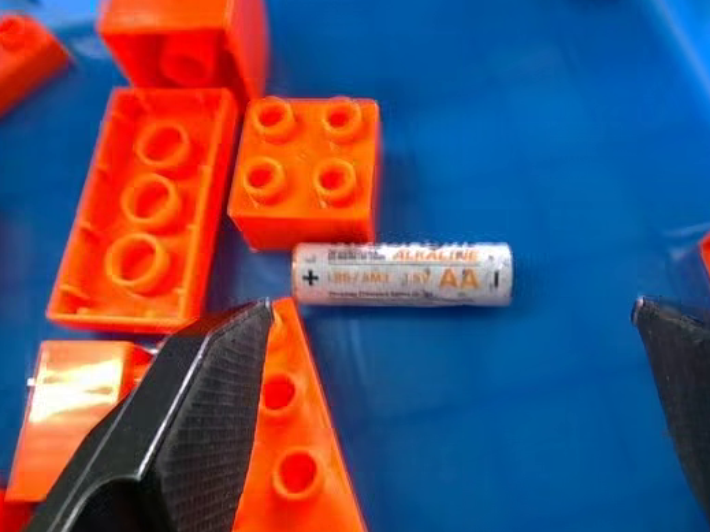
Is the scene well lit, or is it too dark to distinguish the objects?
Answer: The scene is well lit, and the objects are easily distinguished.
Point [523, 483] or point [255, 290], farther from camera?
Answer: Point [255, 290], it's more distant.
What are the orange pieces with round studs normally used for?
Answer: Building toy structures
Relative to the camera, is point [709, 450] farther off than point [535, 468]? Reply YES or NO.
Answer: NO
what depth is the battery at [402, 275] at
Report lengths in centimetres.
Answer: Its depth is about 12.0 cm.
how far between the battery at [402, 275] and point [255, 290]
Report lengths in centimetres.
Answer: I'd say 3.7 cm.
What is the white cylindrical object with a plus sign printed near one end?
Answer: An AA alkaline battery
